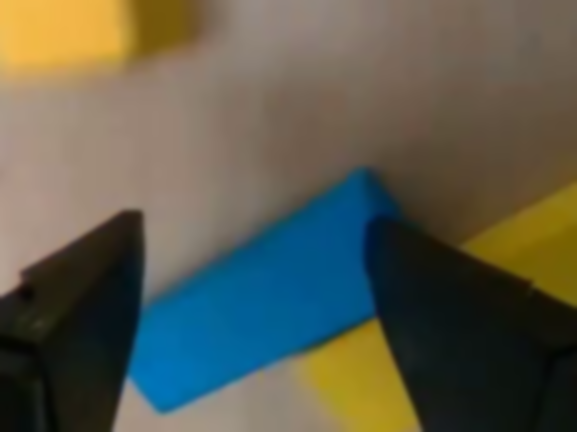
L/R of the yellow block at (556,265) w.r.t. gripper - Right
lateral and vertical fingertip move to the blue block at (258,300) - Left: 0 mm, down: 14 mm
